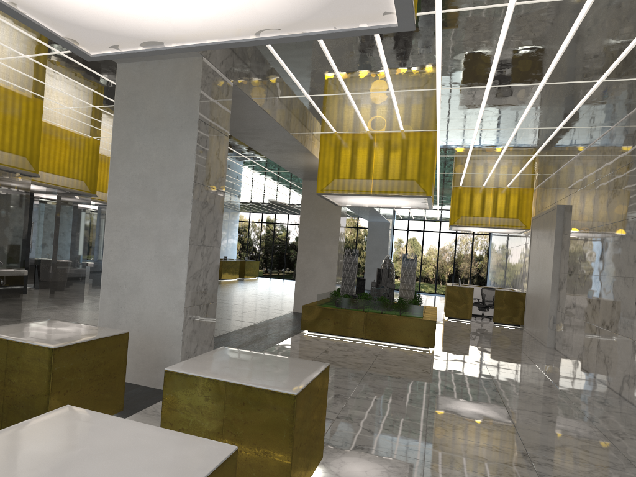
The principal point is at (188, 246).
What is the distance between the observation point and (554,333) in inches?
662

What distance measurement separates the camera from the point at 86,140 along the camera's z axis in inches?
727

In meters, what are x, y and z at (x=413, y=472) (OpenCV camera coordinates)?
(2.51, 2.53, 5.95)

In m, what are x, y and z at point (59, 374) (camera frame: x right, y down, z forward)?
(-1.42, 1.39, 5.76)

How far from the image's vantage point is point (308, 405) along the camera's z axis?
501 centimetres

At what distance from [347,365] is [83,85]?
8.78m

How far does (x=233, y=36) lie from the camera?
14.9ft

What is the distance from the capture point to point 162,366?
8540mm

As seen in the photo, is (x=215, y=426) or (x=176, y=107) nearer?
(x=215, y=426)

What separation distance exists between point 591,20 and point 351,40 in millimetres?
3218

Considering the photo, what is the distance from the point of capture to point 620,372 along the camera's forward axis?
10.8 metres

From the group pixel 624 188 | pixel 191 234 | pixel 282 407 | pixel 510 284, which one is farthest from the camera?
pixel 510 284

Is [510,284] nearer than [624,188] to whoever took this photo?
No

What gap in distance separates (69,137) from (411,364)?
12.3 meters

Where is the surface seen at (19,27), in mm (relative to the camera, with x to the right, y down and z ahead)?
(-2927, -3806, 9188)

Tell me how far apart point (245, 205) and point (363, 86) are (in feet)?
101

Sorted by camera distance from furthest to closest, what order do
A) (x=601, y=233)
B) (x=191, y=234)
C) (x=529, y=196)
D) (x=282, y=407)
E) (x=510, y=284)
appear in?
(x=510, y=284)
(x=529, y=196)
(x=601, y=233)
(x=191, y=234)
(x=282, y=407)

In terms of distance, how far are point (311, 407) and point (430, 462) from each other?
2.25 metres

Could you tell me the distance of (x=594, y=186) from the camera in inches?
539

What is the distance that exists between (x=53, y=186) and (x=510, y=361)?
45.8ft

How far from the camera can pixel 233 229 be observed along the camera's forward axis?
159ft

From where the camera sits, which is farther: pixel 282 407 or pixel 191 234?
pixel 191 234

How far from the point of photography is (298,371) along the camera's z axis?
540 cm
